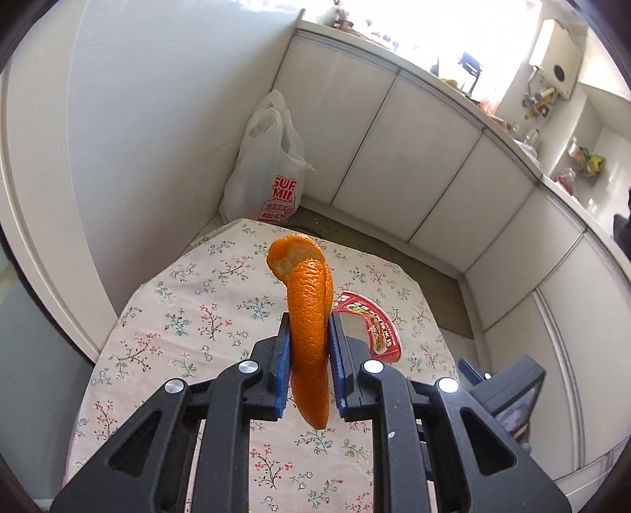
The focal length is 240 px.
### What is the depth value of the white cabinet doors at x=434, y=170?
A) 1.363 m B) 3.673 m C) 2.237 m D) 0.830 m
D

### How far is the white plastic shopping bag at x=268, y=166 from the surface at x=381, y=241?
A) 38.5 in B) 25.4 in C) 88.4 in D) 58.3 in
B

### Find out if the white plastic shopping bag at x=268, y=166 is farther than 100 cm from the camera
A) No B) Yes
A

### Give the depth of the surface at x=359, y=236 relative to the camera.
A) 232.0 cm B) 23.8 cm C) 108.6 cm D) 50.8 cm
C

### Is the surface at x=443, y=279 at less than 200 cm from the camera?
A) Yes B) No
A

